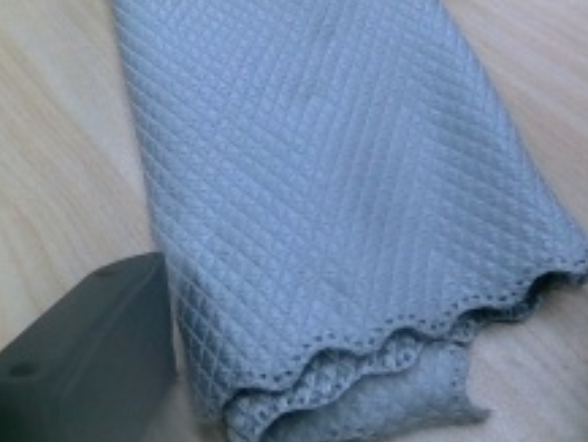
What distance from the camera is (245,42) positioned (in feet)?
0.43

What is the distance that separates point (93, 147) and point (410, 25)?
7.4cm

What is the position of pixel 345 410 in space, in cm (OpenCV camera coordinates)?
(0.8, 3.0, 9.1)

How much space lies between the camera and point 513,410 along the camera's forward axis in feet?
0.31

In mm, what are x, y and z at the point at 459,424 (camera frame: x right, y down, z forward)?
(27, 34, 94)

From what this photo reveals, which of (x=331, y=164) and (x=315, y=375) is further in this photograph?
(x=331, y=164)

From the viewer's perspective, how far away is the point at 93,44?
0.493 ft

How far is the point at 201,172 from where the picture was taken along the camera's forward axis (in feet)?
0.38

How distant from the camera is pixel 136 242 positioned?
11.9 cm

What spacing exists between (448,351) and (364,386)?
0.01 meters

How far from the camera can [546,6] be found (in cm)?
14.3

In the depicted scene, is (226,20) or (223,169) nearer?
(223,169)

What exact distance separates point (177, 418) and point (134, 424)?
0.072ft

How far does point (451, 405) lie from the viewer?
91mm

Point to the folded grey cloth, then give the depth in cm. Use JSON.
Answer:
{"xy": [318, 153], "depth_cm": 11.4}

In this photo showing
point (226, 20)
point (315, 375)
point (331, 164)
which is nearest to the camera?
point (315, 375)

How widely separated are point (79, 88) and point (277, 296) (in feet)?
0.26

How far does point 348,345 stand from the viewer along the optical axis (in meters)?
0.09
